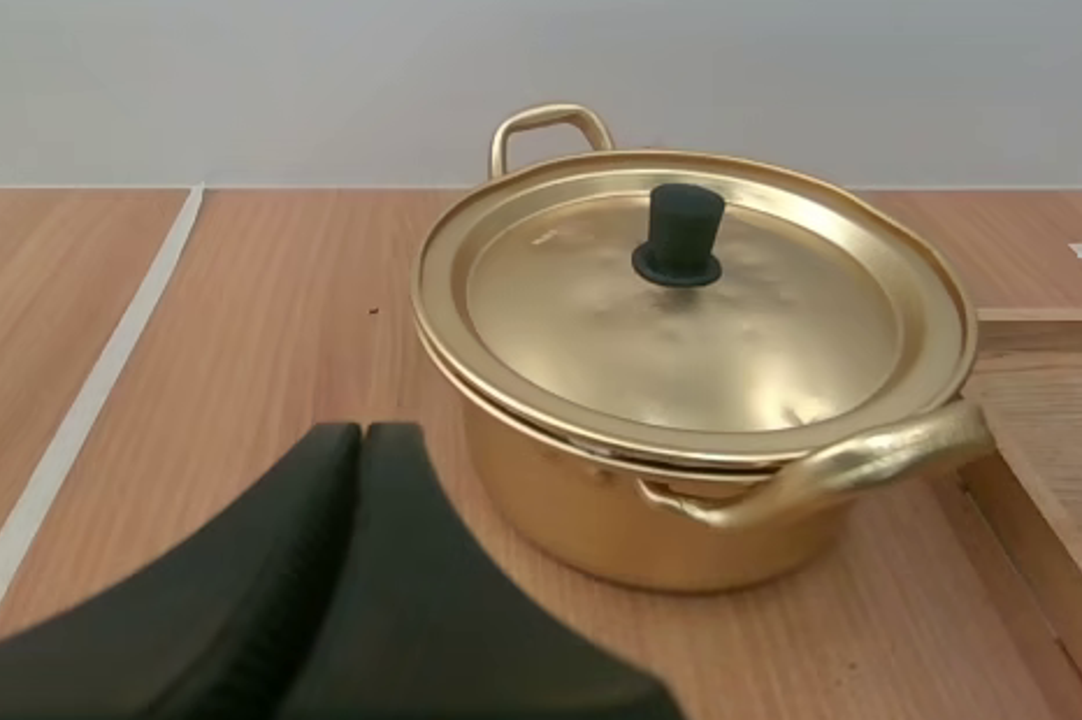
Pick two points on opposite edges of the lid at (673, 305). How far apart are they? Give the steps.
True size ≈ 16.4 cm
Opposite edges: (431, 233), (956, 390)
Size in pixels = √((956 - 431)² + (390 - 233)²) = 548 px
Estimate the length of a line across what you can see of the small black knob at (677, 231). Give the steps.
True size ≈ 3.1 cm
Opposite edges: (675, 287), (679, 184)
Size in pixels = √((679 - 675)² + (287 - 184)²) = 103 px
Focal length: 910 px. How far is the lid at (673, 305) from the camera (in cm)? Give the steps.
Depth = focal length × true size / size in pixels = 910 × 16.4 / 548 = 27.2 cm
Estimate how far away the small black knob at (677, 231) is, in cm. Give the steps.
Depth = focal length × true size / size in pixels = 910 × 3.1 / 103 = 27.4 cm
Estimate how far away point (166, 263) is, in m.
0.433
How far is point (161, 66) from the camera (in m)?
0.463
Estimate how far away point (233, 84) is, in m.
0.468
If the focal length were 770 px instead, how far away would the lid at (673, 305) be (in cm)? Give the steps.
Depth = focal length × true size / size in pixels = 770 × 16.4 / 548 = 23.0 cm
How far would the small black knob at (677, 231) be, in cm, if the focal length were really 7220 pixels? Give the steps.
Depth = focal length × true size / size in pixels = 7220 × 3.1 / 103 = 217.3 cm
